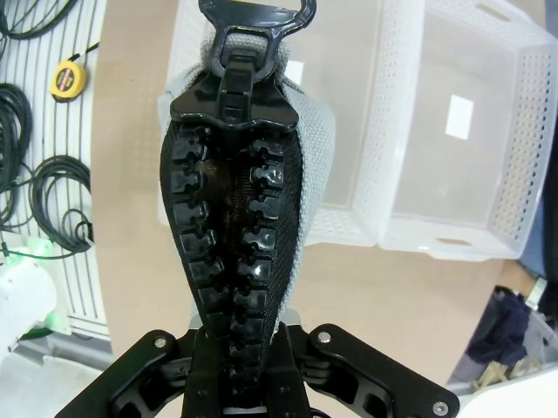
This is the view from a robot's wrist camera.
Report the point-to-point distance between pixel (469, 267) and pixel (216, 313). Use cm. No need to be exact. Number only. 36
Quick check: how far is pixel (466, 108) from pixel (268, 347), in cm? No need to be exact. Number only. 34
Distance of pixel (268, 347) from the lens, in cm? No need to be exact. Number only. 9
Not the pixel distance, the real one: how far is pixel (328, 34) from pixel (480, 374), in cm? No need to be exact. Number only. 214
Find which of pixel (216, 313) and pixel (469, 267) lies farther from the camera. pixel (469, 267)
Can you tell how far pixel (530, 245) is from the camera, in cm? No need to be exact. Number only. 32
